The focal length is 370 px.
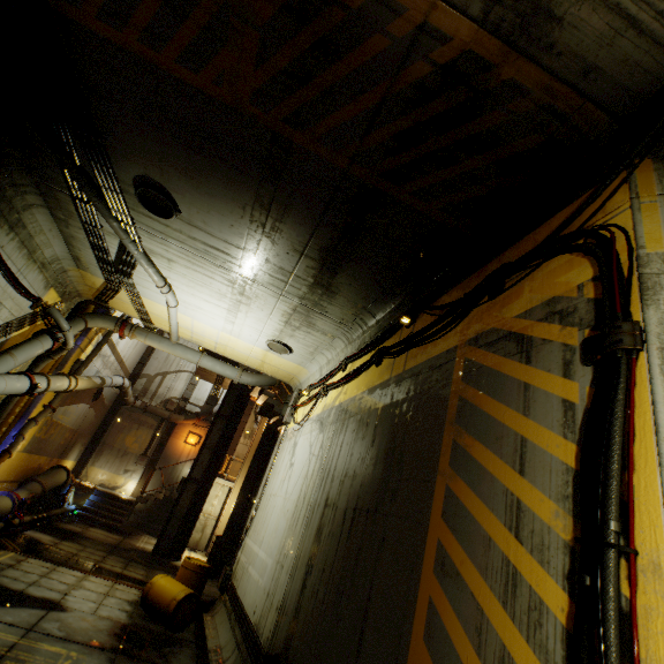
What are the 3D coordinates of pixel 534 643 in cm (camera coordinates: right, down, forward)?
(125, 193, 234)

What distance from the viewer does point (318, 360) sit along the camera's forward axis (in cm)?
1107

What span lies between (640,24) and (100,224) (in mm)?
9304

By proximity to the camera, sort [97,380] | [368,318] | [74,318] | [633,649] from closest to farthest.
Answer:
1. [633,649]
2. [368,318]
3. [74,318]
4. [97,380]

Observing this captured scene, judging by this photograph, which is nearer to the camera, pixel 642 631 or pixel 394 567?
pixel 642 631

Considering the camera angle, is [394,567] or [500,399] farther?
[394,567]

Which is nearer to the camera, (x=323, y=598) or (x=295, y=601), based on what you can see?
(x=323, y=598)

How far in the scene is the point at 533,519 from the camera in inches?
106

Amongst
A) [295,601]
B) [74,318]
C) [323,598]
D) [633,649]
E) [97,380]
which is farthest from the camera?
[97,380]

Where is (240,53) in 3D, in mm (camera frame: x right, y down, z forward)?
(-1046, -3169, 4137)

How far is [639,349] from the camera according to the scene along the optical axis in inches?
98.6

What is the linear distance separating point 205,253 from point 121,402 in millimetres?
17315

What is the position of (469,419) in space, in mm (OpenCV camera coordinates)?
(1415, 894, 3837)

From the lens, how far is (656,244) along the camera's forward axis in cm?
280

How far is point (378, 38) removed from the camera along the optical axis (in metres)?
3.64

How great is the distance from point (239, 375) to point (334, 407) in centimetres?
628

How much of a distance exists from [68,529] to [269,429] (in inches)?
344

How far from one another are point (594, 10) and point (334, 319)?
652 centimetres

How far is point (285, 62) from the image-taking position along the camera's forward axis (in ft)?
13.4

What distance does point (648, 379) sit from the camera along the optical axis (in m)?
2.38

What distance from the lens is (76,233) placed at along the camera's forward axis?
8.90 metres

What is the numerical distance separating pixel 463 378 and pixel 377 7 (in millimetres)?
3816

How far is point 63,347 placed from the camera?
11292mm
